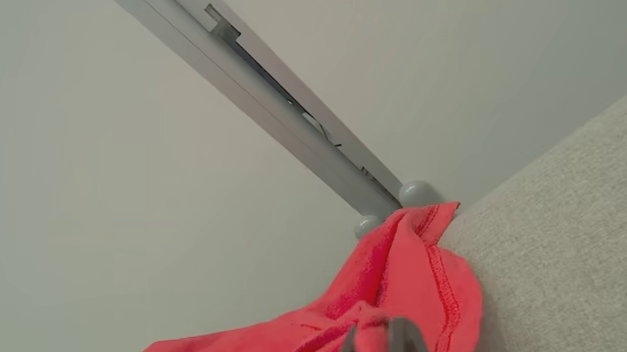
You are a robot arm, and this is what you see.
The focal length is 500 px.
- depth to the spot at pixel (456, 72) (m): 0.489
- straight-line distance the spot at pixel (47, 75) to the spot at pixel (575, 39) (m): 0.492
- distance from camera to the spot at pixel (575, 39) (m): 0.462
